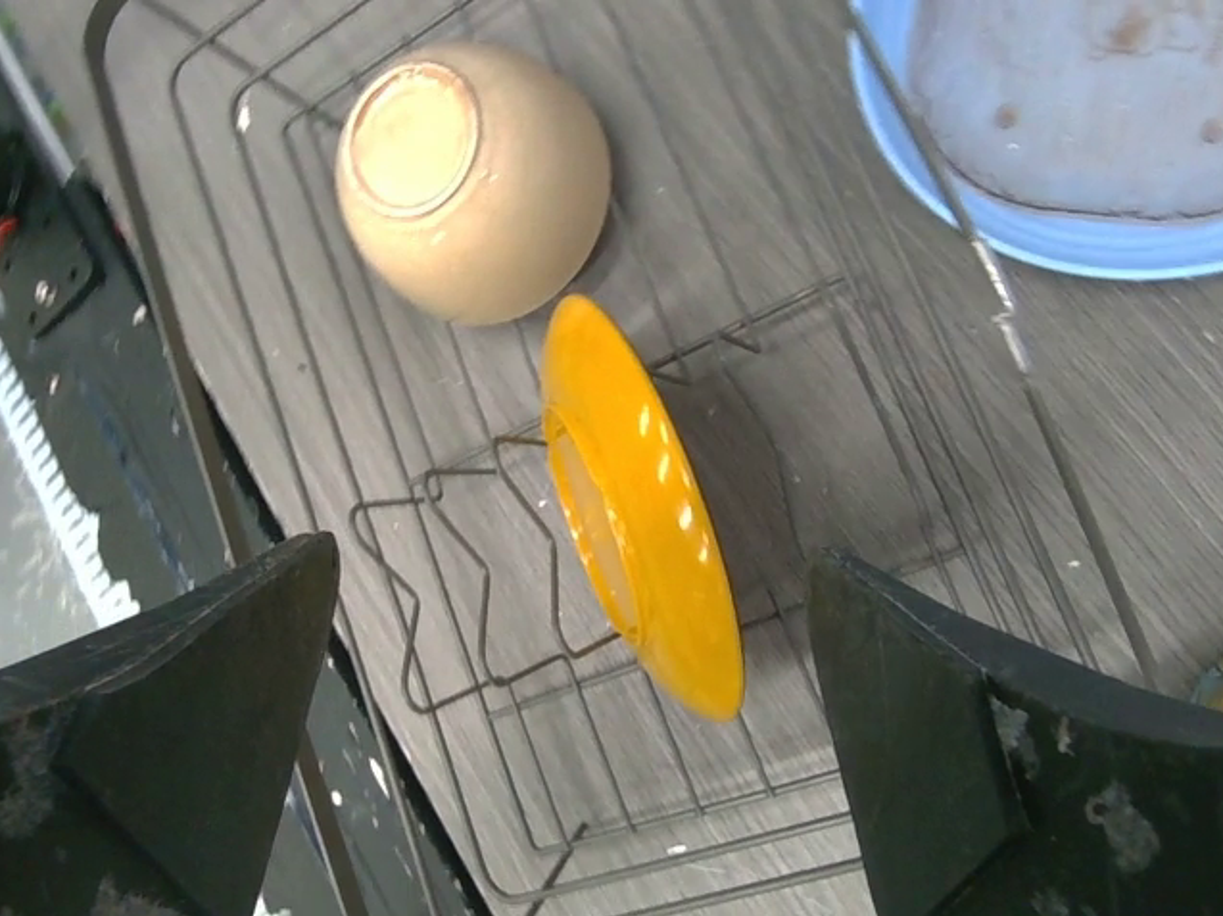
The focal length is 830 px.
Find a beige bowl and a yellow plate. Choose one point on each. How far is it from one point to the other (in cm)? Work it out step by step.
Beige bowl: at (475, 183), depth ≈ 29.9 cm
Yellow plate: at (636, 500), depth ≈ 23.0 cm
Difference in the image plane ≈ 12.3 cm
Depth difference = 29.9 − 23.0 = 6.9 cm
Distance = √(difference in the image plane² + depth difference²) = √(12.3² + 6.9²) = 14.1 cm
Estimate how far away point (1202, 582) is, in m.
0.29
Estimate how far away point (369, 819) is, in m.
0.40
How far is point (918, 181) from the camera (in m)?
0.30
